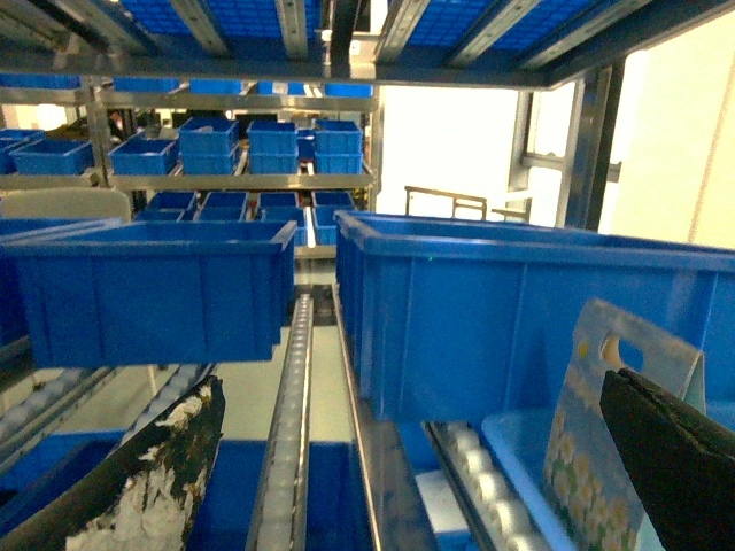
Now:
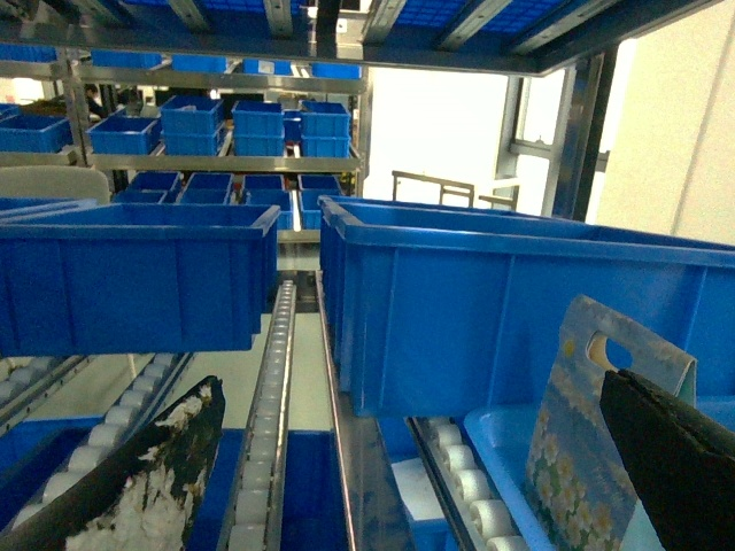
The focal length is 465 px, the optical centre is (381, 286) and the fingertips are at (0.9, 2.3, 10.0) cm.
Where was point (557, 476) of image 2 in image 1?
[574, 475]
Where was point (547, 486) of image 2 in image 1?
[564, 485]
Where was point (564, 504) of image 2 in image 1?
[581, 501]
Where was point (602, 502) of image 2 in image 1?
[618, 496]
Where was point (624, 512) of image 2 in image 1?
[638, 505]
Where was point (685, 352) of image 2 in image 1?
[695, 348]
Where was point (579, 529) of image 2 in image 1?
[596, 525]
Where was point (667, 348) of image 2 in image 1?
[677, 345]
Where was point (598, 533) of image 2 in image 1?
[615, 526]
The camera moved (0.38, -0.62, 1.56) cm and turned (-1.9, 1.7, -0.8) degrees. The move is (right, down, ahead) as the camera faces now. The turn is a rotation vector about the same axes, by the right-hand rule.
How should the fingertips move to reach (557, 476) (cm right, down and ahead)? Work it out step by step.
Same point in image 1: (574, 475)
Lens distortion: small
With the camera's turn undone = (574, 475) rotated by (1.9, -1.7, 0.8) degrees = (553, 458)
Parallax in y = 458 - 476 = -18 px
Pixels from centre = 458 - 286 = 172 px
Depth = (focal length * move down - pixels from centre * move ahead) / parallax = (465 * (-0.62) - 172 * 1.56) / (-18) = (-288.3 - 268.32) / (-18) = -556.62 / (-18) = 30.9 cm
Right of the camera ~ 11.8 cm
Down from the camera ~ 12.8 cm
From the fingertips = (right, down, depth) - fingertips = (11.8, 12.8, 30.9) - (0.9, 2.3, 10.0) = (10.9, 10.5, 20.9) cm
If I closed now, would that point be between the fingertips? no
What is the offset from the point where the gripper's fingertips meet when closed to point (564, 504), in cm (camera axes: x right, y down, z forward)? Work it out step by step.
Same point in image 1: (581, 501)
Lens distortion: small
With the camera's turn undone = (581, 501) rotated by (1.9, -1.7, 0.8) degrees = (559, 483)
Parallax in y = 483 - 504 = -21 px
Pixels from centre = 483 - 286 = 197 px
Depth = (focal length * move down - pixels from centre * move ahead) / parallax = (465 * (-0.62) - 197 * 1.56) / (-21) = (-288.3 - 307.32) / (-21) = -595.62 / (-21) = 28.4 cm
Right of the camera = (x - centre x) * depth / focal length = (564 - 381) * 28.4 / 465 = 11.2 cm
Down from the camera = (y - centre y) * depth / focal length = (504 - 286) * 28.4 / 465 = 13.3 cm
From the fingertips = (right, down, depth) - fingertips = (11.2, 13.3, 28.4) - (0.9, 2.3, 10.0) = (10.3, 11.0, 18.4) cm
If I closed now, would that point be between the fingertips? no
